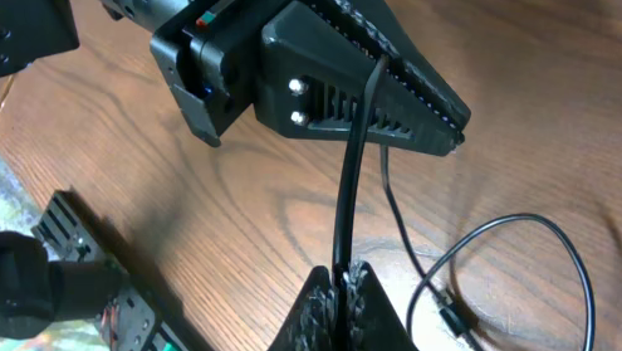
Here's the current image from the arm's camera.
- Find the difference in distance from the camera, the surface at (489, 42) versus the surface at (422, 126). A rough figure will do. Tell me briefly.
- Estimated 7 inches.
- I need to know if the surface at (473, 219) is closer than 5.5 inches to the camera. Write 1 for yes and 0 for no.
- 0
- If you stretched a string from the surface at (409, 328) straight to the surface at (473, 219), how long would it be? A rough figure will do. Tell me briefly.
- roughly 4 inches
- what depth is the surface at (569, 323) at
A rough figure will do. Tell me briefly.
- 10 inches, roughly.
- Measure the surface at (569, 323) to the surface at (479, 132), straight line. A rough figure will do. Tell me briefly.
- Straight line: 6 inches.
